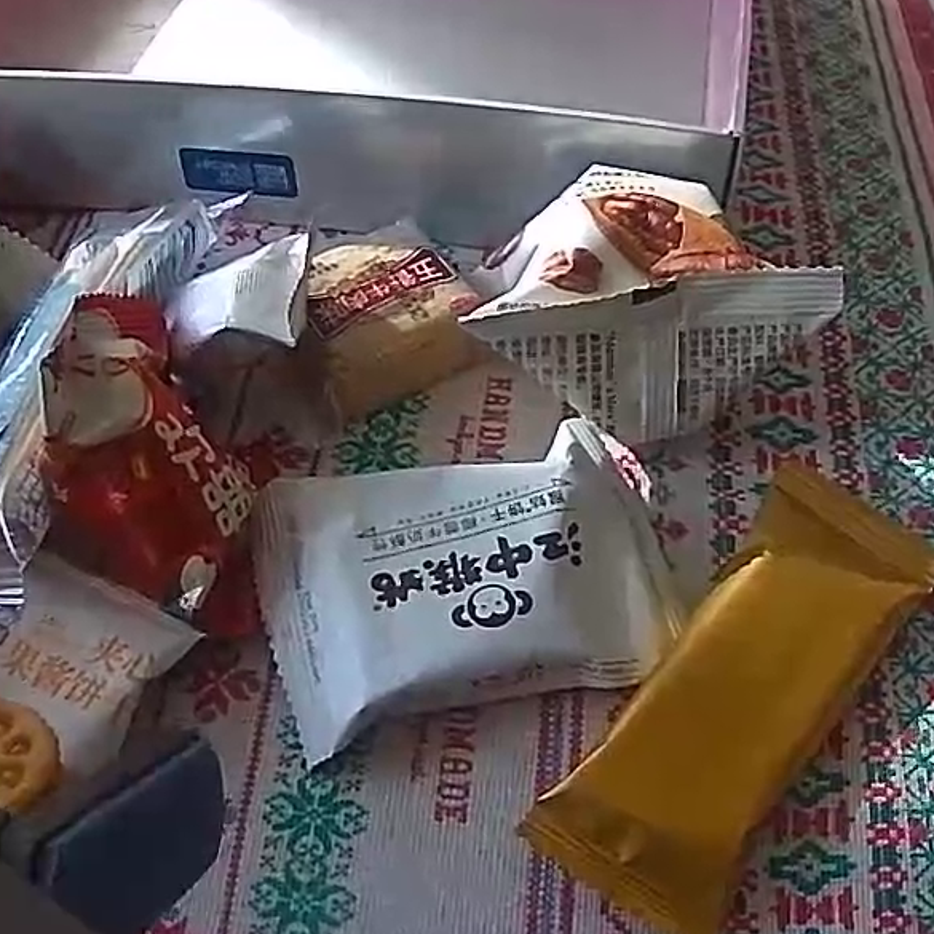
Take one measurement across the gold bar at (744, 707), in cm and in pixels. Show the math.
Physical span ≈ 3.4 cm
Opposite edges: (663, 654), (815, 754)
Span in pixels = √((815 − 663)² + (754 − 654)²) = 182 px
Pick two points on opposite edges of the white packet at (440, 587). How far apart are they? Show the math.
Physical span ≈ 8.0 cm
Opposite edges: (266, 632), (654, 532)
Span in pixels = √((654 − 266)² + (632 − 532)²) = 401 px
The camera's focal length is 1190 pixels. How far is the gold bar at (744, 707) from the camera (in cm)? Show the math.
Depth = focal length × physical span / span in pixels = 1190 × 3.4 / 182 = 22.2 cm
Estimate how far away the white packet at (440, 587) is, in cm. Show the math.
Depth = focal length × physical span / span in pixels = 1190 × 8.0 / 401 = 23.7 cm
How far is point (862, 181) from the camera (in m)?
0.340
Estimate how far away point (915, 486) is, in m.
0.269
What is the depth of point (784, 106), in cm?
36.1
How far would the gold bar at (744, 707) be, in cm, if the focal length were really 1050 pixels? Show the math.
Depth = focal length × physical span / span in pixels = 1050 × 3.4 / 182 = 19.6 cm
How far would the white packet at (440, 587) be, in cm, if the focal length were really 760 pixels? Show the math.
Depth = focal length × physical span / span in pixels = 760 × 8.0 / 401 = 15.2 cm
